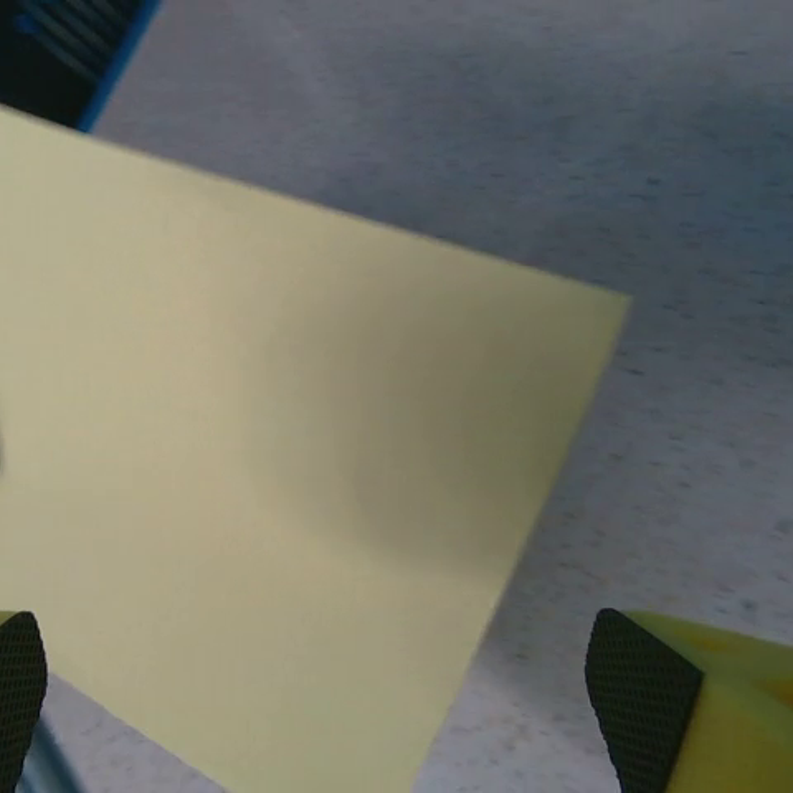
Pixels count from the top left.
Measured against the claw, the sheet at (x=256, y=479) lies left.
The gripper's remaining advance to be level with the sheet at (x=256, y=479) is 0.07m.
